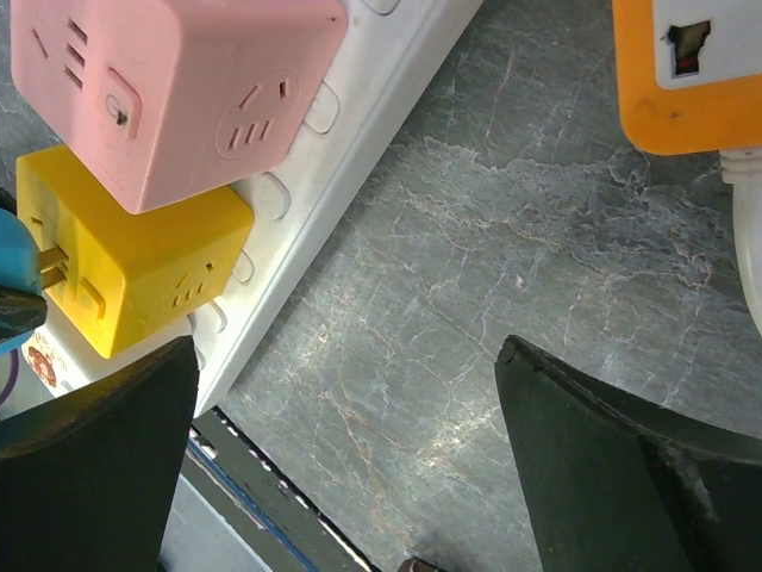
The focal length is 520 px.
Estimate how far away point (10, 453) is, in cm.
6.9
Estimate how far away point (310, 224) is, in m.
0.19
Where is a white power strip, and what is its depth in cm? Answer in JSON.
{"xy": [401, 36], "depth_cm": 13.8}
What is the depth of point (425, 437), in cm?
24.5
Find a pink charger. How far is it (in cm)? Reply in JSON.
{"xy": [170, 84], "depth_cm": 11.2}
